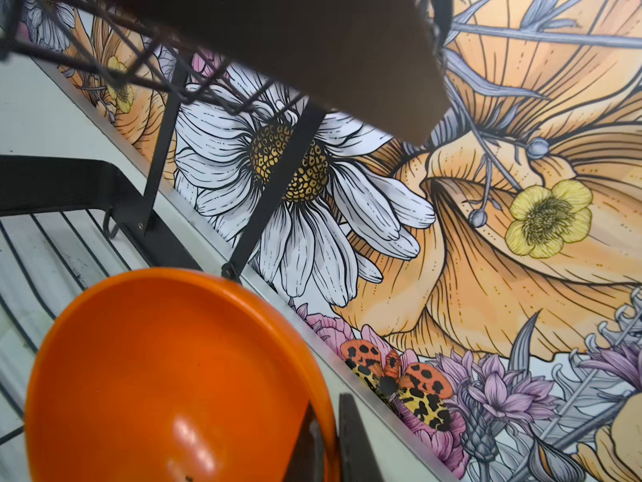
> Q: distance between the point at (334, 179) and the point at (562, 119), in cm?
roughly 19.3 cm
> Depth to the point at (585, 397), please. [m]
Somewhere near 0.235 m.
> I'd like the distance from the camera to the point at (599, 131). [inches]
The point at (599, 131) sits about 7.6 in away.
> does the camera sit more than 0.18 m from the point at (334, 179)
yes
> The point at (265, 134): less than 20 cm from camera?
no
